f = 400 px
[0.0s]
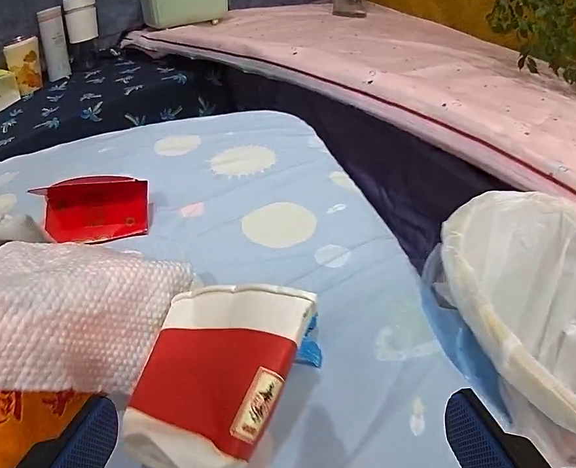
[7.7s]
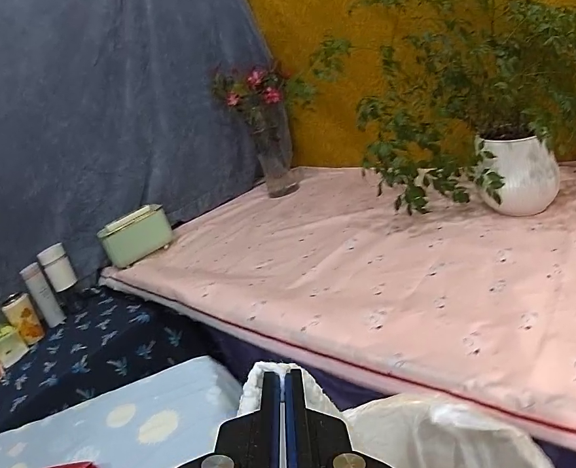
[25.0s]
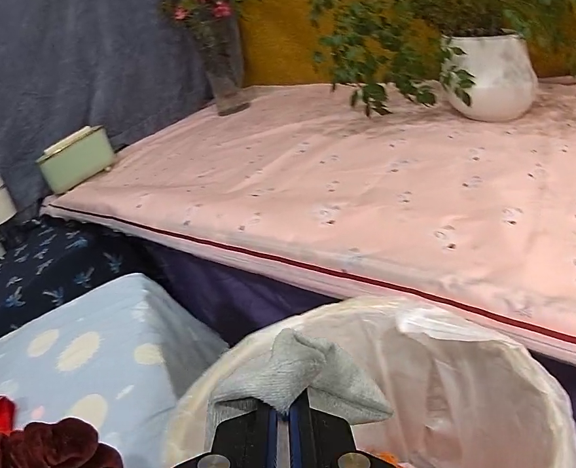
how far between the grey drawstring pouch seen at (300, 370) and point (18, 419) Approximately 382 millimeters
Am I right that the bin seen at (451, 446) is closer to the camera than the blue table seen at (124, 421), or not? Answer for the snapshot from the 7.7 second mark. Yes
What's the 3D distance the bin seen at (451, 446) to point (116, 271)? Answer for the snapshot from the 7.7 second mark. Approximately 973 millimeters
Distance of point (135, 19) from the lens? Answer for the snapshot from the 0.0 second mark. Approximately 906 millimeters
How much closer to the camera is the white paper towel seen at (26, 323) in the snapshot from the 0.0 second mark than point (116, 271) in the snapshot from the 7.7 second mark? 925 millimeters
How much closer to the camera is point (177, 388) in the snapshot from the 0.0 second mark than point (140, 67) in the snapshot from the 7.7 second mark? 963 millimeters
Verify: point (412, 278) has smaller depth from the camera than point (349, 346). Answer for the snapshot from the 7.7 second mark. No
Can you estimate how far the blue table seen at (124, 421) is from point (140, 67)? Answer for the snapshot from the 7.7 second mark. Approximately 1023 millimeters
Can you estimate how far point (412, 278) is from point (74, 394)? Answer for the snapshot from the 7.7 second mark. Approximately 721 millimeters
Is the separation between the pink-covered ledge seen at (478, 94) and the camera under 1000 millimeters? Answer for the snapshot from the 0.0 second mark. Yes
